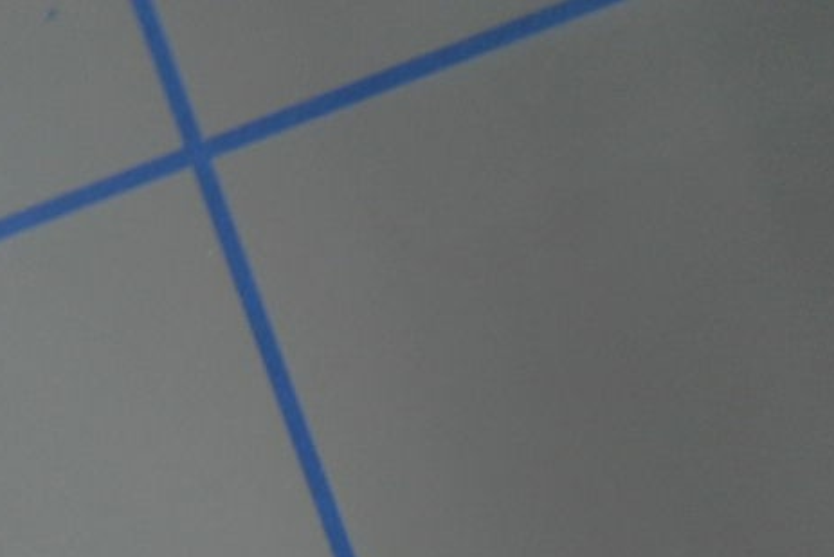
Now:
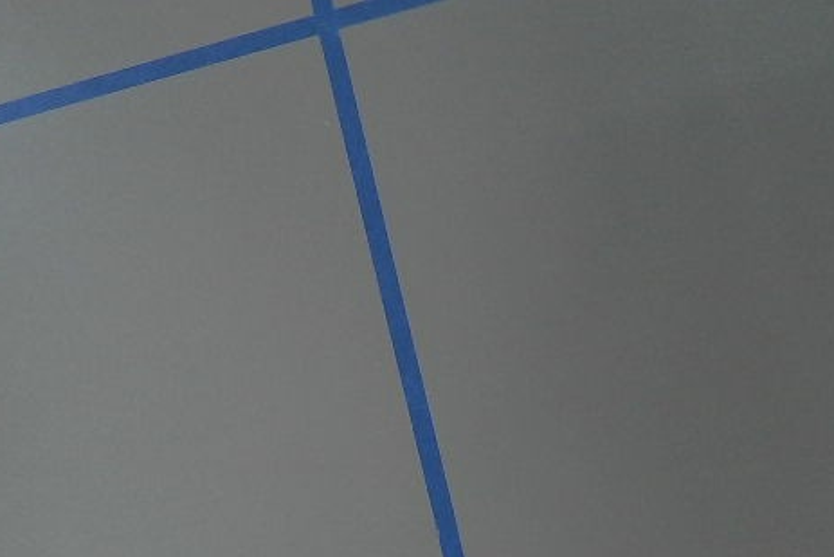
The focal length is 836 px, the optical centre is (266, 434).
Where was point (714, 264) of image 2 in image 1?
[658, 297]
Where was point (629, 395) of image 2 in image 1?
[581, 435]
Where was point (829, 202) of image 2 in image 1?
[770, 228]
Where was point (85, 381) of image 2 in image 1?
[36, 453]
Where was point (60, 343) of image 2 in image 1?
[8, 417]
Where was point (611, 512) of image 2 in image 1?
[571, 553]
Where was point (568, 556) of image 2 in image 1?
out of view
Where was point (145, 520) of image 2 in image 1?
out of view
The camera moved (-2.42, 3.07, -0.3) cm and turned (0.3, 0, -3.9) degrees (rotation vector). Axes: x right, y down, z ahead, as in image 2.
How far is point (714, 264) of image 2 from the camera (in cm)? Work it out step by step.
Match in image 1: (658, 297)
Lens distortion: small
Without the rotation = (658, 297) rotated by (-0.3, 0, 3.9) degrees = (666, 328)
Parallax in y = 328 - 264 = 64 px
Pixels from centre = 328 - 434 = -106 px
Depth = (focal length · move down - pixels from centre · move ahead) / parallax = (836 · 3.07 - (-106) · (-0.3)) / 64 = (2566.52 - 31.8) / 64 = 2534.72 / 64 = 39.6 cm
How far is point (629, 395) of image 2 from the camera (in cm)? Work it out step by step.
Match in image 1: (581, 435)
Lens distortion: small
Without the rotation = (581, 435) rotated by (-0.3, 0, 3.9) degrees = (580, 461)
Parallax in y = 461 - 395 = 66 px
Pixels from centre = 461 - 434 = 27 px
Depth = (focal length · move down - pixels from centre · move ahead) / parallax = (836 · 3.07 - 27 · (-0.3)) / 66 = (2566.52 - (-8.1)) / 66 = 2574.62 / 66 = 39.0 cm
